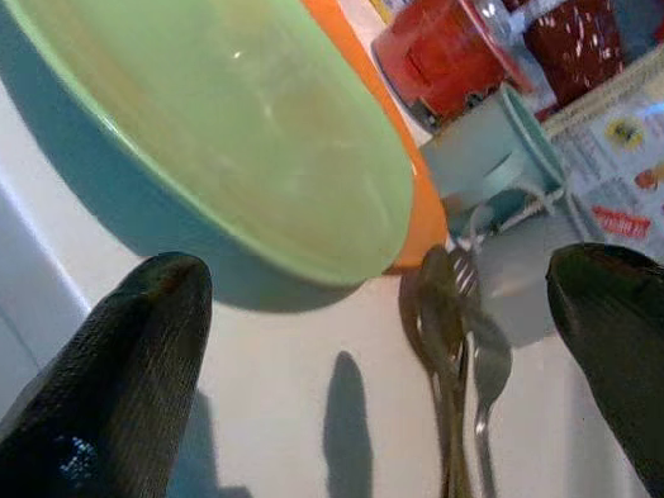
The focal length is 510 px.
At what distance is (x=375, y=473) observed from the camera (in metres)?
0.183

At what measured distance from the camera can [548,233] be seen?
12.26 inches

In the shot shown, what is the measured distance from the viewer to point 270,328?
0.177m

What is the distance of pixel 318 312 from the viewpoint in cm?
20.1

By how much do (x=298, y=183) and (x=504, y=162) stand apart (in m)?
0.152

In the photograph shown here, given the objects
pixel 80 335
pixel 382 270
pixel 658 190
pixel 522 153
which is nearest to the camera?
pixel 80 335

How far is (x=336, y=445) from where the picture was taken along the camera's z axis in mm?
175

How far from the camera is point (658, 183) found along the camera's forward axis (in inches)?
14.53

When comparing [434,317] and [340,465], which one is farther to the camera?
[434,317]

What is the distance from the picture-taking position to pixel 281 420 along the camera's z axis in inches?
6.38

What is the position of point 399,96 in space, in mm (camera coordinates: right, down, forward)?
(55, -123, 409)

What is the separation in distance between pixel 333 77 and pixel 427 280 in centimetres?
13.6

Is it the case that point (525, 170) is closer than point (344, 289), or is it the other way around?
point (344, 289)

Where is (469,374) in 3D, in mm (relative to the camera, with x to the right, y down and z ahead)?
(62, 57, 233)

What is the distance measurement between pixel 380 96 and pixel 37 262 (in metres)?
0.261

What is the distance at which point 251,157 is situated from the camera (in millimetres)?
202

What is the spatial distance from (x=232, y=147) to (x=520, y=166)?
0.191 m

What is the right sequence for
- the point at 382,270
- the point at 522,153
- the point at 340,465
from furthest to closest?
the point at 522,153
the point at 382,270
the point at 340,465

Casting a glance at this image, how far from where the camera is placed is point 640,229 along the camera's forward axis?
0.385 metres

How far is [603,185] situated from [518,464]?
0.229 meters

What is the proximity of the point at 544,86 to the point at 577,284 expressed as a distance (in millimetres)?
408

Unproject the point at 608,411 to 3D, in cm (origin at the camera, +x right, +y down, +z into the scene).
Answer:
(4.7, 2.7, 8.6)

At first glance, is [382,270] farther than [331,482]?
Yes
